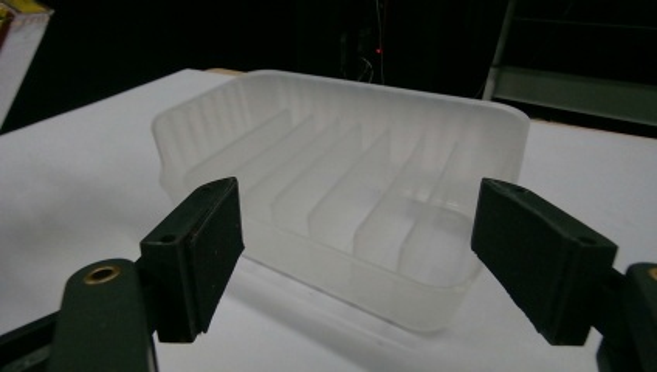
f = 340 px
Query: Tell me the distance from the viewpoint to the surface at column 428, row 81.
Result: That's 171.6 centimeters.
Query: how much further back is the surface at column 79, row 228 compared to the surface at column 495, row 254
Result: The surface at column 79, row 228 is 19.1 centimeters farther back.
Query: depth of the surface at column 316, row 313
Result: I'd estimate 21.0 centimeters.
Query: Is the camera more than 70 centimeters away from the surface at column 606, row 109?
Result: yes
